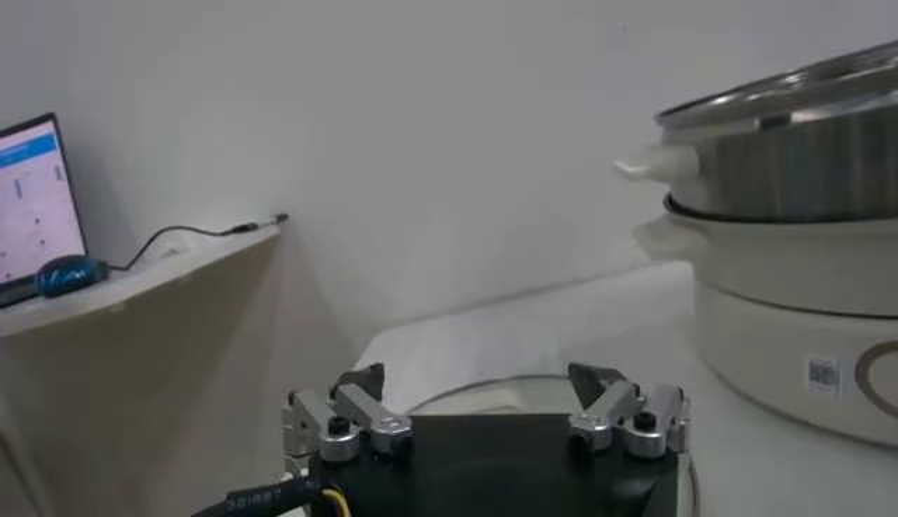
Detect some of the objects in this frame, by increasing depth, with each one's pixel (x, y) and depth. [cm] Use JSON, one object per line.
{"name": "stainless steel steamer pot", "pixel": [818, 142], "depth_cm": 23.6}
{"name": "white electric cooker", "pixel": [782, 203], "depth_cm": 26.1}
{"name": "blue computer mouse", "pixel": [65, 274], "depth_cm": 49.5}
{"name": "laptop", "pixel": [39, 222], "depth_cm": 72.2}

